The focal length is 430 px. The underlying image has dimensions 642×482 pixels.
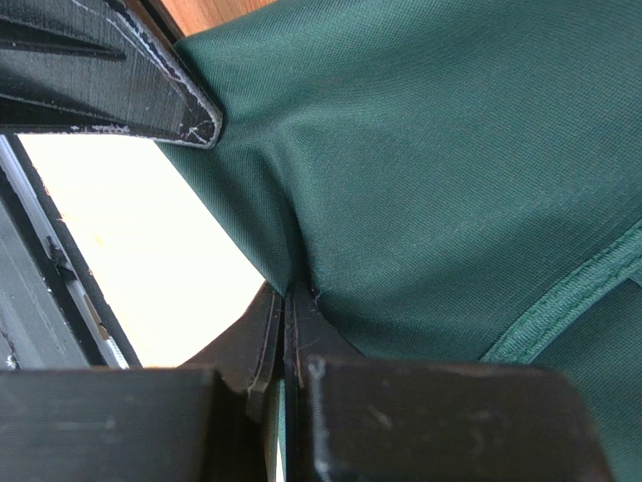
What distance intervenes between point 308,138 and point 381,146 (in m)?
0.02

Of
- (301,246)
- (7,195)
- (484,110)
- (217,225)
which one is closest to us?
(484,110)

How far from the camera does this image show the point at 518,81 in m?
0.11

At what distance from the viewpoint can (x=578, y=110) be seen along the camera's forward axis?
108 millimetres

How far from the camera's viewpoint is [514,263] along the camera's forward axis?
120 mm

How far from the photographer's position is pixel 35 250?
22.8 centimetres

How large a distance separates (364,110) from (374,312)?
0.197 feet

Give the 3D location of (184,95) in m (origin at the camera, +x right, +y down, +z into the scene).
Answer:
(-0.038, -0.041, 0.117)

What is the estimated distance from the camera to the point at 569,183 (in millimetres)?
110

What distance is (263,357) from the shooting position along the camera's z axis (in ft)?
0.27

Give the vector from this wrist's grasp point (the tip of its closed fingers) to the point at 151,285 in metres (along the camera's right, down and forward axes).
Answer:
(-0.063, 0.004, 0.042)

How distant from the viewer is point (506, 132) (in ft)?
0.37

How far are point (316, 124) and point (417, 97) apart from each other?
29mm

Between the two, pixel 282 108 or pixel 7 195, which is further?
pixel 7 195

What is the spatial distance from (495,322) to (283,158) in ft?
0.26

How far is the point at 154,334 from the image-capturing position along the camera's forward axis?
198 millimetres

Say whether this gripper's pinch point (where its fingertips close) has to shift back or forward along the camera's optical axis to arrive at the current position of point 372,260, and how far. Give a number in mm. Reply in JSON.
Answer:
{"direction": "back", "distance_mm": 19}

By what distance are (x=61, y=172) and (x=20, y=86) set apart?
0.347ft

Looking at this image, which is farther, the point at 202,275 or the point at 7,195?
the point at 7,195

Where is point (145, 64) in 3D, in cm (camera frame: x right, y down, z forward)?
(-4.6, -4.6, 10.8)

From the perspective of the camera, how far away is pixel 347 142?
0.13 m

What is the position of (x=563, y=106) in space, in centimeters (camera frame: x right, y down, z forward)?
(5.8, -3.3, 10.9)

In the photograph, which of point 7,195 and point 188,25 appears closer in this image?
point 188,25

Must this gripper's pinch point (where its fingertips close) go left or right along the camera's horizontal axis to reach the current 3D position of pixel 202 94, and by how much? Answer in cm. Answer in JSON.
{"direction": "left", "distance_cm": 1.9}

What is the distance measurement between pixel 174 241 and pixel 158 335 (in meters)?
0.05

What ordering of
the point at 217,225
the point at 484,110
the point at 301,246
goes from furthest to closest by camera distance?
1. the point at 217,225
2. the point at 301,246
3. the point at 484,110

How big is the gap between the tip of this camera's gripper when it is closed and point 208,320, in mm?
49
